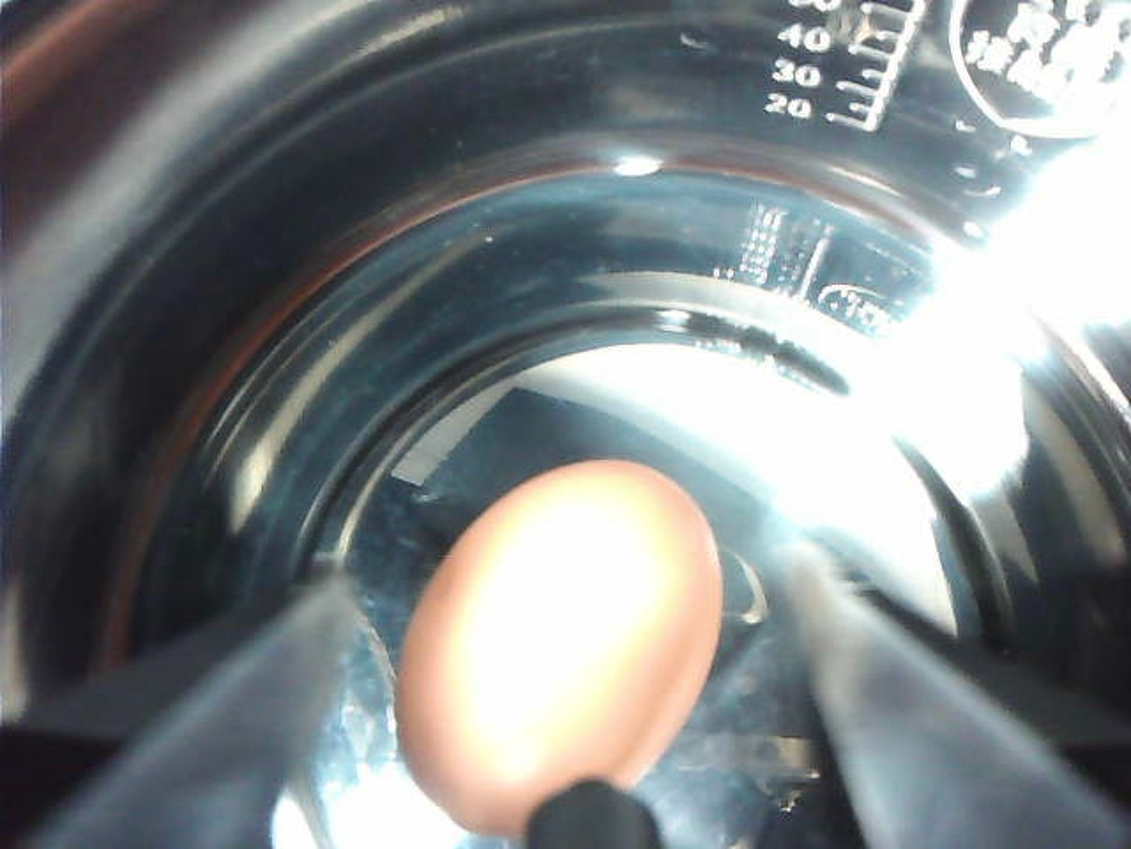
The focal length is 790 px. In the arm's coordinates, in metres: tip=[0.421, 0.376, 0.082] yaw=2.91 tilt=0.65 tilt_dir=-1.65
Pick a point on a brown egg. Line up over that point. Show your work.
Brown egg: at (562, 637)
Spot straight below the gripper: (579, 576)
Offset right in the picture ≈ 0.000 m
Offset up in the picture ≈ -0.010 m
Picture right, in the arm's axes = (cos(yaw), sin(yaw)) = (cos(2.91), sin(2.91)) = (-0.973, 0.230)
Picture up, in the arm's axes = (-sin(yaw), cos(yaw)) = (-0.230, -0.973)
Move = offset right * picture right + offset up * picture up = 0.000 * (-0.973, 0.230) + (-0.010) * (-0.230, -0.973) = (0.002, 0.010) m
Goal = tip + move = (0.421, 0.376) + (0.002, 0.010) = (0.423, 0.386) m
Distance to move = sqrt(0.002^2 + 0.010^2) = 0.010 m
Lined up already (within 0.02 m)? 0.010 < 0.02, so yes
